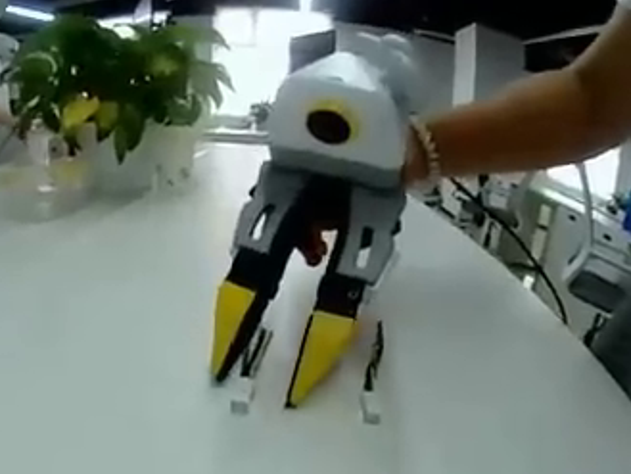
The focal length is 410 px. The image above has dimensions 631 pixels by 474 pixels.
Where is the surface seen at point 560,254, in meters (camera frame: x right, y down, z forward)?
(1.913, 0.006, 2.728)

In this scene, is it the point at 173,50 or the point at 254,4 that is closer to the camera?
the point at 173,50

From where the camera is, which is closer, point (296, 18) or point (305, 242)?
point (305, 242)

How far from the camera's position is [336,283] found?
0.21 metres

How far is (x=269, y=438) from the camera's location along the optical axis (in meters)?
0.16

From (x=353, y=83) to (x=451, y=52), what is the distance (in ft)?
19.05

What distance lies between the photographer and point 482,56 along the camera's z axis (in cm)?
437.9

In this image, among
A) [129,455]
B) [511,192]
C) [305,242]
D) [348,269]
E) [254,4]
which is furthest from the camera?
[254,4]

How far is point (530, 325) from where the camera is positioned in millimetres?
328

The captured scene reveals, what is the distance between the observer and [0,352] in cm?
18.0

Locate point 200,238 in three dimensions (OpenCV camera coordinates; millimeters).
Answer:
(-120, 0, 415)

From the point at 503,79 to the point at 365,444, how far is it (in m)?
5.35

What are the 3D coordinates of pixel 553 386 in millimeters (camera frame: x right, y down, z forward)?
(173, 89, 235)

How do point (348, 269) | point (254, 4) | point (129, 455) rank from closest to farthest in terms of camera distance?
1. point (129, 455)
2. point (348, 269)
3. point (254, 4)

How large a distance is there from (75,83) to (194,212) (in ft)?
0.86

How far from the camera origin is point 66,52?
46.2 cm

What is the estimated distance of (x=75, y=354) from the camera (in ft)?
0.63

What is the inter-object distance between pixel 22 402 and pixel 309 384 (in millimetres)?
145

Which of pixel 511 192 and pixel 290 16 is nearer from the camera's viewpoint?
pixel 511 192

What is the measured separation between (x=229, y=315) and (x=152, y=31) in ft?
1.74

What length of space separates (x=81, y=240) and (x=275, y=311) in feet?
0.81

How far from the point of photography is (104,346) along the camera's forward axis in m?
0.20

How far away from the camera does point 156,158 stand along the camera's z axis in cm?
58.0
